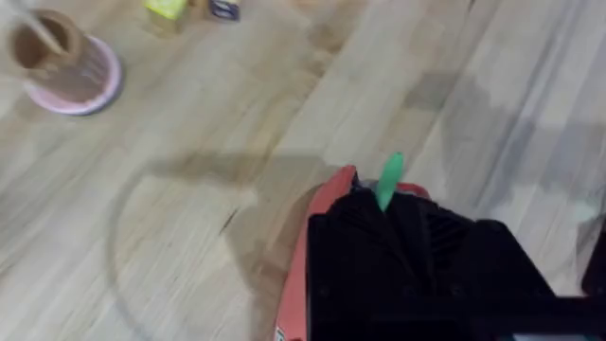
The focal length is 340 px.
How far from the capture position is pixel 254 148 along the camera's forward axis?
357mm

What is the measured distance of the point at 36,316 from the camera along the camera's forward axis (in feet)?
0.990

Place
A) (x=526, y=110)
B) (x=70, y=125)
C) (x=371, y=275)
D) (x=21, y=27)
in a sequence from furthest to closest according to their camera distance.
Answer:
(x=526, y=110) > (x=70, y=125) > (x=21, y=27) > (x=371, y=275)

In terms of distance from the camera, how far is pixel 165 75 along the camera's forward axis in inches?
13.93

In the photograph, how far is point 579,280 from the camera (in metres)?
0.399

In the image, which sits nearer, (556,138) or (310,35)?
(310,35)

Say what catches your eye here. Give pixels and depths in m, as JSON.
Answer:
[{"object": "green pen", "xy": [388, 180], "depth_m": 0.185}]

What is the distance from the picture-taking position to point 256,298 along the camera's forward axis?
335mm

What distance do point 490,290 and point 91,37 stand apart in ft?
1.315

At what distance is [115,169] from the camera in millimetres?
331

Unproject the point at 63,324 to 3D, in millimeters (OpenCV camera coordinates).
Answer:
(-209, 133, 304)

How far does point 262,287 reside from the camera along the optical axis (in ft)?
1.107

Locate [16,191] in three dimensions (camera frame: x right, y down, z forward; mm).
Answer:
(-259, 16, 314)

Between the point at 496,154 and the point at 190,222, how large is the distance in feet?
1.150

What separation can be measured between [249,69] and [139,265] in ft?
0.736

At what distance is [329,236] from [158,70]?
0.290 m

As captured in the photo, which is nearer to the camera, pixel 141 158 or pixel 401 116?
pixel 141 158

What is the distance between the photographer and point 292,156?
362 millimetres
